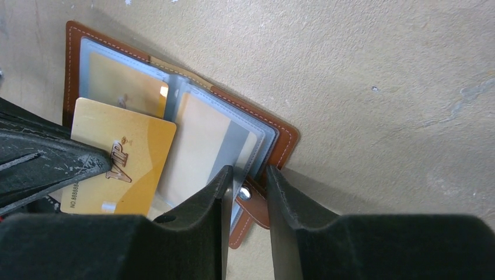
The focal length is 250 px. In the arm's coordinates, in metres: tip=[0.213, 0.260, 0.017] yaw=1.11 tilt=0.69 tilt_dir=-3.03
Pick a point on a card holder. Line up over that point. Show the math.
Card holder: at (182, 81)
Going straight down, the gripper lands at: (250, 169)
Gap right in the image ≈ -0.042 m
Gap up in the image ≈ 0.049 m
Image right, in the arm's axes = (cos(yaw), sin(yaw)) = (cos(1.11), sin(1.11)) = (0.445, 0.896)
Image up, in the arm's axes = (-sin(yaw), cos(yaw)) = (-0.896, 0.445)
Move = gap right * image right + gap up * image up = -0.042 * (0.445, 0.896) + 0.049 * (-0.896, 0.445) = (-0.063, -0.016) m
Target = tip + move = (0.213, 0.260) + (-0.063, -0.016) = (0.150, 0.244) m
Distance to move = sqrt((-0.063)^2 + (-0.016)^2) = 0.065 m
Lined up before the move (within 0.02 m)? 0.065 >= 0.02, so no
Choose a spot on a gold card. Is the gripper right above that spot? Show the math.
Gold card: at (119, 130)
Going straight down, the gripper lands at: (250, 169)
Gap right in the image ≈ -0.076 m
Gap up in the image ≈ 0.021 m
Image right, in the arm's axes = (cos(yaw), sin(yaw)) = (cos(1.11), sin(1.11)) = (0.445, 0.896)
Image up, in the arm's axes = (-sin(yaw), cos(yaw)) = (-0.896, 0.445)
Move = gap right * image right + gap up * image up = -0.076 * (0.445, 0.896) + 0.021 * (-0.896, 0.445) = (-0.053, -0.059) m
Target = tip + move = (0.213, 0.260) + (-0.053, -0.059) = (0.160, 0.201) m
Distance to move = sqrt((-0.053)^2 + (-0.059)^2) = 0.079 m
Lined up (within 0.02 m)? 0.079 >= 0.02, so no
